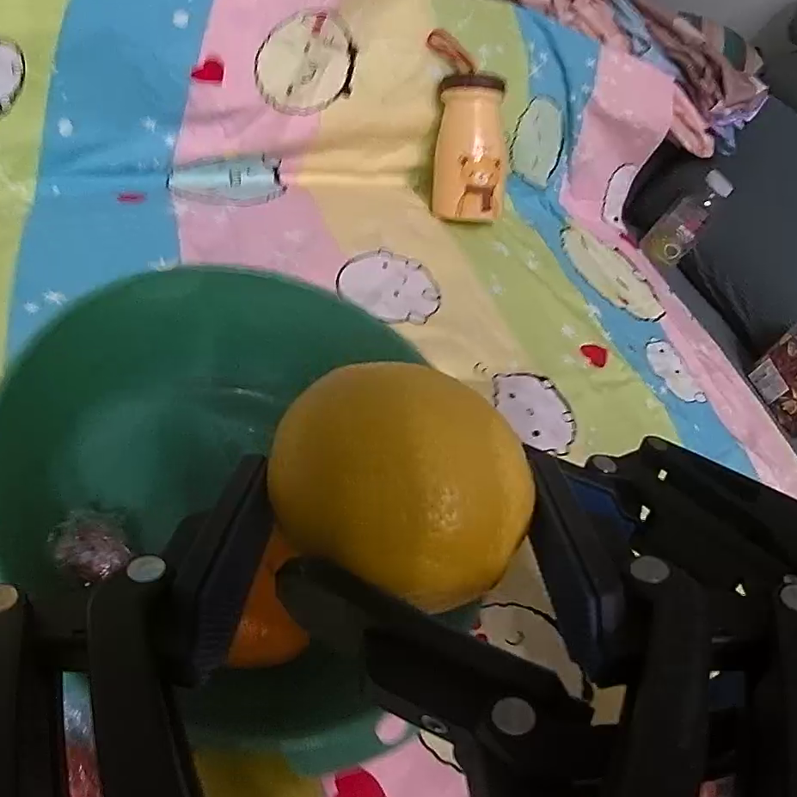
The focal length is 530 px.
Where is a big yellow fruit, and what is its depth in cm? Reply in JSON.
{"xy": [398, 475], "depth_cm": 9.2}
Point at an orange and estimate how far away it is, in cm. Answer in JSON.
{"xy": [269, 638], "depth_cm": 16.4}
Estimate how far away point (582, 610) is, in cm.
7.4
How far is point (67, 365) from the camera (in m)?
0.197
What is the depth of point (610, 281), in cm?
57.2
